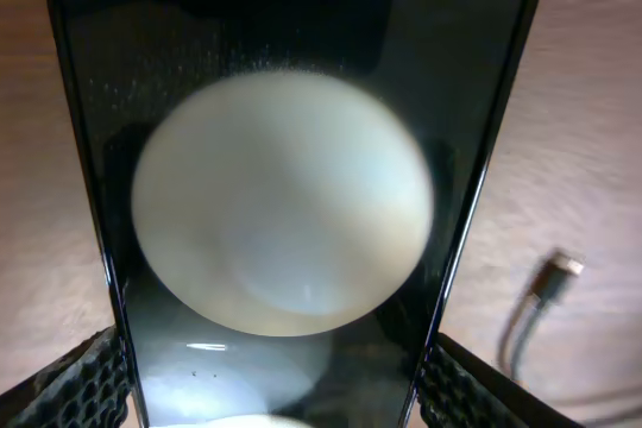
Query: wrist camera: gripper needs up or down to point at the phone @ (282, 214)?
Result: up
